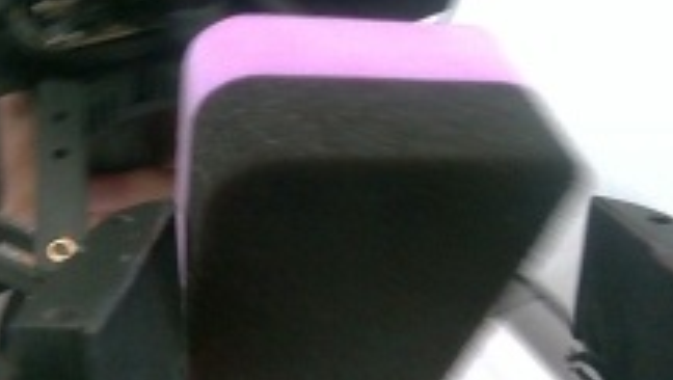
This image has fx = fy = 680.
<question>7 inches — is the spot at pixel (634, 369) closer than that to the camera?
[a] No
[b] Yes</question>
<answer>[b] Yes</answer>
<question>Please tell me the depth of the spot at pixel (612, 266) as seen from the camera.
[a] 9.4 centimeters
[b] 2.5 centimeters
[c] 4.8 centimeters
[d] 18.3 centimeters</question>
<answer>[a] 9.4 centimeters</answer>
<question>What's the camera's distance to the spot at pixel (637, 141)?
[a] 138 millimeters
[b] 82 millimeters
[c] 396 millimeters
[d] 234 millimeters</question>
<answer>[d] 234 millimeters</answer>
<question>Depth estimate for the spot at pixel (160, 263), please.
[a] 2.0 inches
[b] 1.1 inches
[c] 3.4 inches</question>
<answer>[c] 3.4 inches</answer>
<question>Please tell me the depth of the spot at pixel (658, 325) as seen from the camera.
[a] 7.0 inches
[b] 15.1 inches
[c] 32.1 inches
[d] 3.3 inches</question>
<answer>[d] 3.3 inches</answer>
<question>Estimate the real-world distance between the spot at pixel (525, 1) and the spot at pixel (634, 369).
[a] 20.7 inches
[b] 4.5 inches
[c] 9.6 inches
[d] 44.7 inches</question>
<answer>[c] 9.6 inches</answer>
